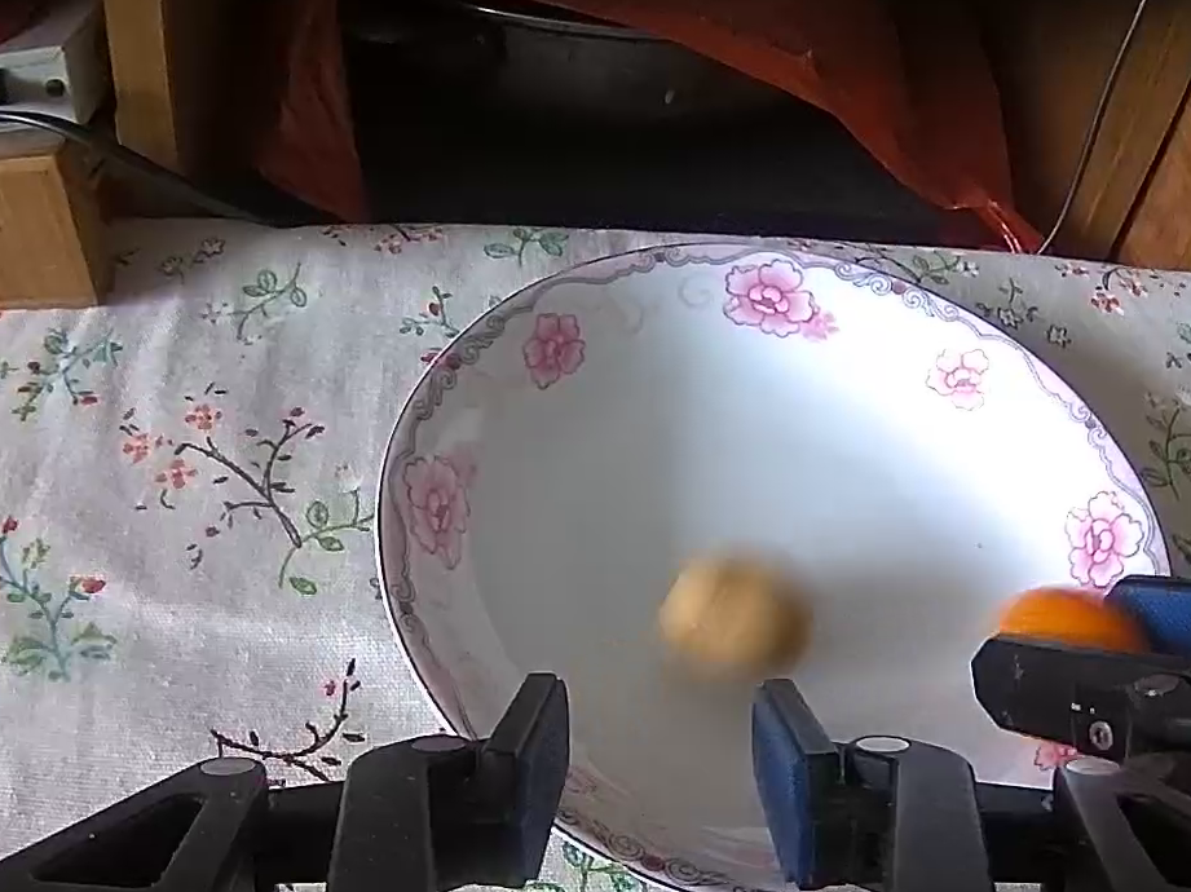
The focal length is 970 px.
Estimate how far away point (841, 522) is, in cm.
24.6
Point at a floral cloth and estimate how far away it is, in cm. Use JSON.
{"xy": [69, 561], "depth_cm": 20.7}
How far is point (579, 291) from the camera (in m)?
0.254
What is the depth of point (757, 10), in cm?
34.4
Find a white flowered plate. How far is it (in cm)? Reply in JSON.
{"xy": [651, 409], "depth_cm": 25.8}
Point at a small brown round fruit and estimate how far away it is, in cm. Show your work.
Pixel: (729, 613)
Opposite edges: (658, 617), (810, 617)
Size in pixels = 810 - 658 = 152 px
Real size: about 3.5 cm
Depth = focal length * real size / size in pixels = 970 * 3.5 / 152 = 22.3 cm
